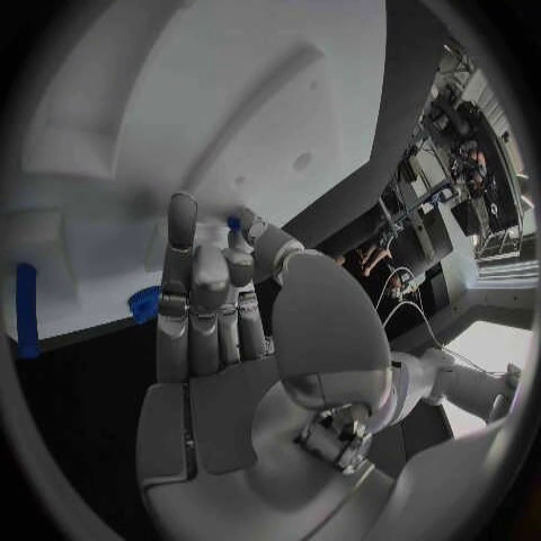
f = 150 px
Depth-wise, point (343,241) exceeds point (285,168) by 50.7 inches.
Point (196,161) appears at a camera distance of 2.8 inches.
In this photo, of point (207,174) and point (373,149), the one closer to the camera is point (207,174).
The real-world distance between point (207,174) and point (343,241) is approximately 61.3 inches.
